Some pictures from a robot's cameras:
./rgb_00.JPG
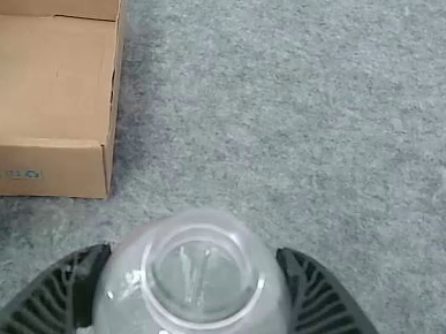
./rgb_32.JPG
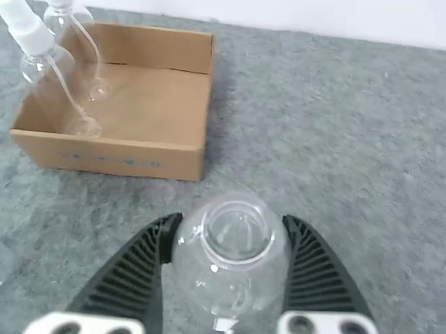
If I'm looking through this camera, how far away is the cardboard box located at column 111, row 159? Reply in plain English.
Depth: 27.9 centimetres.
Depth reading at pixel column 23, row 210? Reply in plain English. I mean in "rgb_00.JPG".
Approximately 28.8 centimetres.
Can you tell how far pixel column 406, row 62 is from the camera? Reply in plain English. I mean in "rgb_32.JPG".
I'd estimate 40.6 centimetres.
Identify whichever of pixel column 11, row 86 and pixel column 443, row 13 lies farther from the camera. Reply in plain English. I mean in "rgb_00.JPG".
Pixel column 443, row 13 is further away.
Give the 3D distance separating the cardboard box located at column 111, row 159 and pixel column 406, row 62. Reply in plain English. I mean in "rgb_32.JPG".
Approximately 38.3 centimetres.
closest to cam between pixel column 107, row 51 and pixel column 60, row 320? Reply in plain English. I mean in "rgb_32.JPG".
Pixel column 60, row 320 is closer to the camera.
